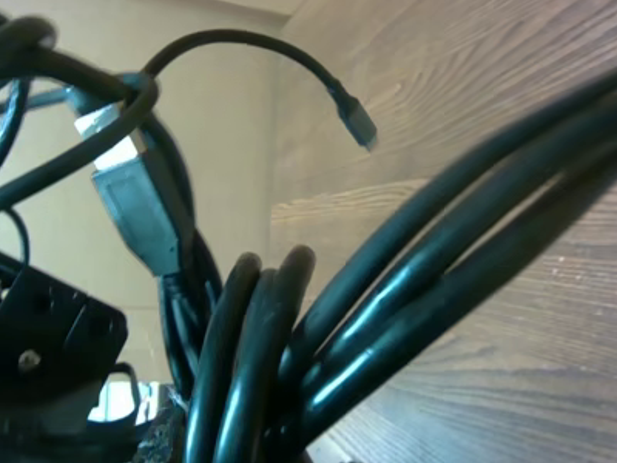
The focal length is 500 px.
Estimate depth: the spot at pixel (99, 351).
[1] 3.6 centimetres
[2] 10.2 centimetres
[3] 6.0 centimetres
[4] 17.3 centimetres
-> [4]
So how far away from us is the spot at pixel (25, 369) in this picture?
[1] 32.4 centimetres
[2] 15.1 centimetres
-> [2]
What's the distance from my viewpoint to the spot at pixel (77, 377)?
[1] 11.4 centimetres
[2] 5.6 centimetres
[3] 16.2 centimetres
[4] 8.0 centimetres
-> [3]
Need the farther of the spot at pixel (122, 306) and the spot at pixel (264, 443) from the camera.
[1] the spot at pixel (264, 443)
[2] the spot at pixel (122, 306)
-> [2]
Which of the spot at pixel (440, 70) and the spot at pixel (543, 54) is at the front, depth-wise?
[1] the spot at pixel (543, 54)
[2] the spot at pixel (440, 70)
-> [1]
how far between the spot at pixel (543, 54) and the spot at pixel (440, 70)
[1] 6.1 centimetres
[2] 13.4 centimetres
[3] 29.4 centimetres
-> [2]
